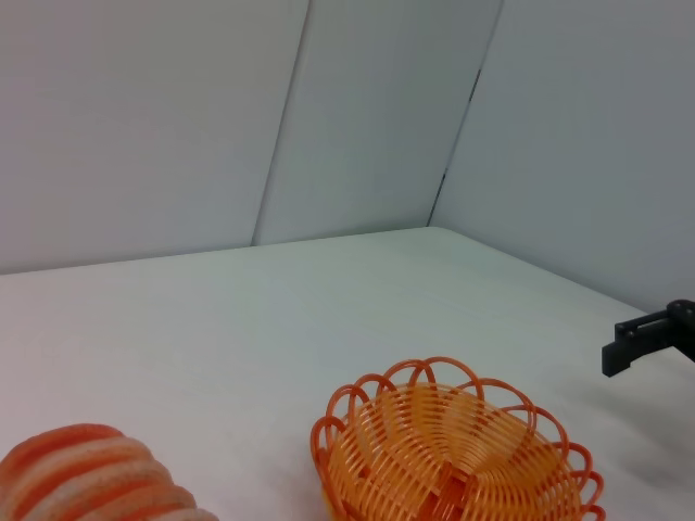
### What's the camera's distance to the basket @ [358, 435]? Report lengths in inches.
The camera is 12.6 in from the basket @ [358, 435].

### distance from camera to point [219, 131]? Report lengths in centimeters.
Around 51.2 cm.

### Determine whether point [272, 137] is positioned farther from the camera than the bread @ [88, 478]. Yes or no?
Yes

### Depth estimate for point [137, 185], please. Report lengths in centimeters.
47.2 cm.

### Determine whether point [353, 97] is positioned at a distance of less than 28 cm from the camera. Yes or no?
No

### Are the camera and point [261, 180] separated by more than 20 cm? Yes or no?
Yes

